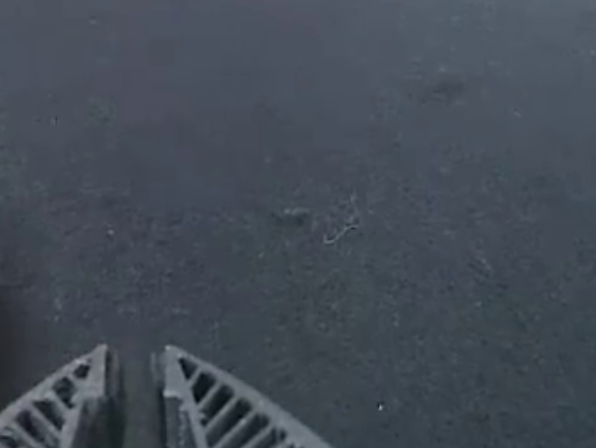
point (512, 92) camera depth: 36.3 cm
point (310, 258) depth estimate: 28.3 cm
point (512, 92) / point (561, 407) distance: 15.7 cm
